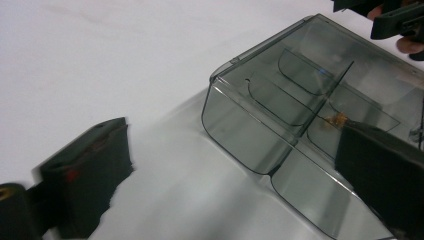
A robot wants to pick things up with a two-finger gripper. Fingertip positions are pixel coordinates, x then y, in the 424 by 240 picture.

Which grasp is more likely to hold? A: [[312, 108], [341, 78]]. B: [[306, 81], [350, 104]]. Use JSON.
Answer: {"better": "B", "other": "blocked"}

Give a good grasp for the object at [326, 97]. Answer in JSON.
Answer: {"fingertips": [[316, 85], [340, 99]]}

